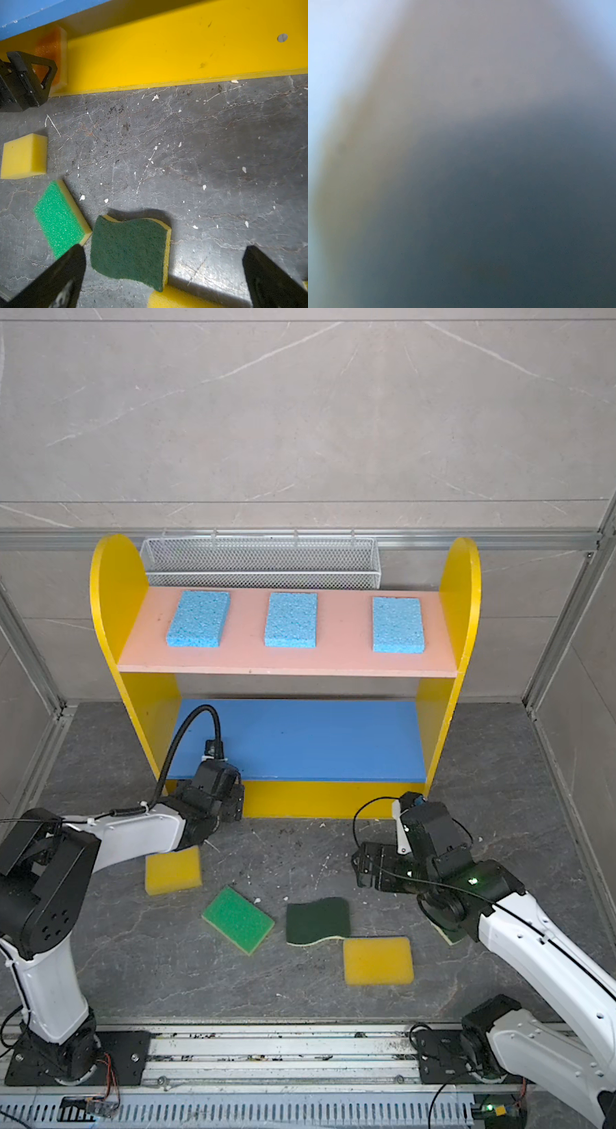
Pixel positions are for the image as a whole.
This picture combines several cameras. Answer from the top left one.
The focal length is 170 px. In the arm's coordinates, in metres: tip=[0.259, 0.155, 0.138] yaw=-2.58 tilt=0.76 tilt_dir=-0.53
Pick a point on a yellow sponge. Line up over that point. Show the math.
Yellow sponge: pixel (23, 157)
Going straight down, the gripper lands at: (205, 217)
Offset right in the image ≈ -0.330 m
Offset up in the image ≈ 0.089 m
Image right, in the arm's axes = (cos(yaw), sin(yaw)) = (cos(-2.58), sin(-2.58)) = (-0.846, -0.533)
Image up, in the arm's axes = (-sin(yaw), cos(yaw)) = (0.533, -0.846)
Move = offset right * image right + offset up * image up = -0.330 * (-0.846, -0.533) + 0.089 * (0.533, -0.846) = (0.327, 0.101) m
Goal = tip + move = (0.259, 0.155) + (0.327, 0.101) = (0.586, 0.256) m
Distance to move = sqrt(0.327^2 + 0.101^2) = 0.342 m
Lined up already (within 0.02 m)? 0.342 >= 0.02, so no
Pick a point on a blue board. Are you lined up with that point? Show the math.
Blue board: pixel (22, 16)
Going straight down, the gripper lands at: (205, 217)
Offset right in the image ≈ -0.137 m
Offset up in the image ≈ 0.186 m
Image right, in the arm's axes = (cos(yaw), sin(yaw)) = (cos(-2.58), sin(-2.58)) = (-0.846, -0.533)
Image up, in the arm's axes = (-sin(yaw), cos(yaw)) = (0.533, -0.846)
Move = offset right * image right + offset up * image up = -0.137 * (-0.846, -0.533) + 0.186 * (0.533, -0.846) = (0.215, -0.084) m
Goal = tip + move = (0.259, 0.155) + (0.215, -0.084) = (0.474, 0.071) m
Distance to move = sqrt(0.215^2 + (-0.084)^2) = 0.231 m
Lined up (within 0.02 m)? 0.231 >= 0.02, so no
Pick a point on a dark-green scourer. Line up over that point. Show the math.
Dark-green scourer: pixel (129, 253)
Going straight down, the gripper lands at: (205, 217)
Offset right in the image ≈ -0.093 m
Offset up in the image ≈ -0.043 m
Image right, in the arm's axes = (cos(yaw), sin(yaw)) = (cos(-2.58), sin(-2.58)) = (-0.846, -0.533)
Image up, in the arm's axes = (-sin(yaw), cos(yaw)) = (0.533, -0.846)
Move = offset right * image right + offset up * image up = -0.093 * (-0.846, -0.533) + (-0.043) * (0.533, -0.846) = (0.056, 0.086) m
Goal = tip + move = (0.259, 0.155) + (0.056, 0.086) = (0.315, 0.241) m
Distance to move = sqrt(0.056^2 + 0.086^2) = 0.103 m
Lined up already (within 0.02 m)? 0.103 >= 0.02, so no
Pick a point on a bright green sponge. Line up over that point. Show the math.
Bright green sponge: pixel (59, 215)
Going straight down, the gripper lands at: (205, 217)
Offset right in the image ≈ -0.231 m
Offset up in the image ≈ -0.007 m
Image right, in the arm's axes = (cos(yaw), sin(yaw)) = (cos(-2.58), sin(-2.58)) = (-0.846, -0.533)
Image up, in the arm's axes = (-sin(yaw), cos(yaw)) = (0.533, -0.846)
Move = offset right * image right + offset up * image up = -0.231 * (-0.846, -0.533) + (-0.007) * (0.533, -0.846) = (0.192, 0.129) m
Goal = tip + move = (0.259, 0.155) + (0.192, 0.129) = (0.451, 0.284) m
Distance to move = sqrt(0.192^2 + 0.129^2) = 0.231 m
Lined up already (within 0.02 m)? 0.231 >= 0.02, so no
